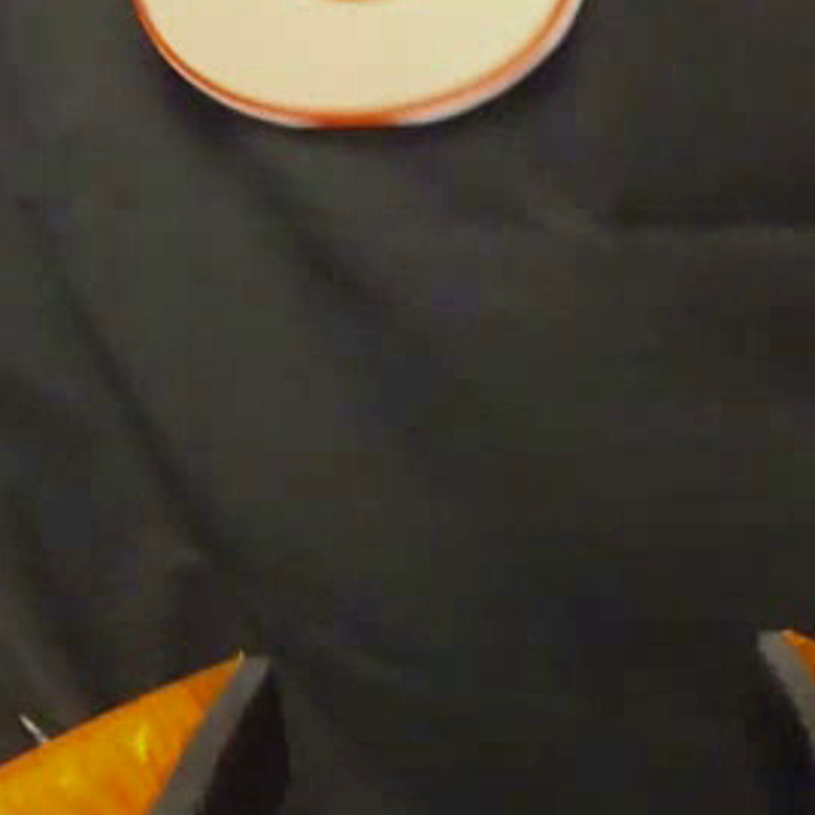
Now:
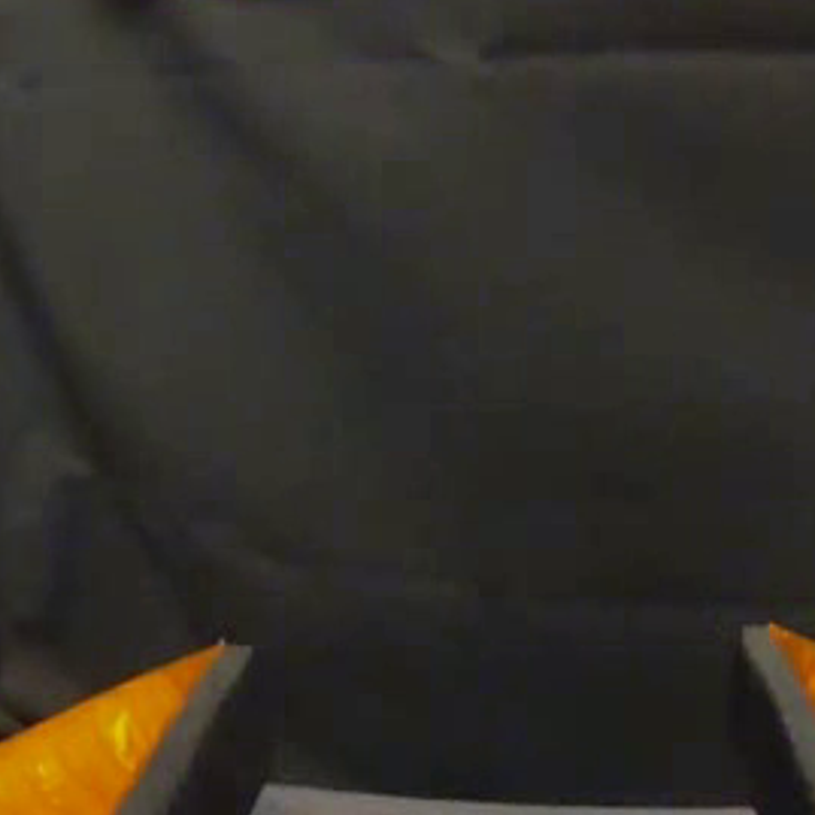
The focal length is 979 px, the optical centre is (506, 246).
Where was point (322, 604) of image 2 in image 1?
[436, 716]
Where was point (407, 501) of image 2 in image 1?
[522, 639]
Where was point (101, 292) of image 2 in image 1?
[209, 430]
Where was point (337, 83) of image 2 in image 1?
[446, 245]
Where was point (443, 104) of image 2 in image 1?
[561, 273]
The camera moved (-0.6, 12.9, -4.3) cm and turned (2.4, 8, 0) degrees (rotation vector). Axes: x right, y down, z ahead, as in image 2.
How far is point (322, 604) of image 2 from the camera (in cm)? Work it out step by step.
Match in image 1: (436, 716)
Lens distortion: too large to triangulate
Depth by eye: about 65.9 cm
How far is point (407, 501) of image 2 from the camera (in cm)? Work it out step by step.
Match in image 1: (522, 639)
Lens distortion: too large to triangulate
Depth by eye: about 62.1 cm
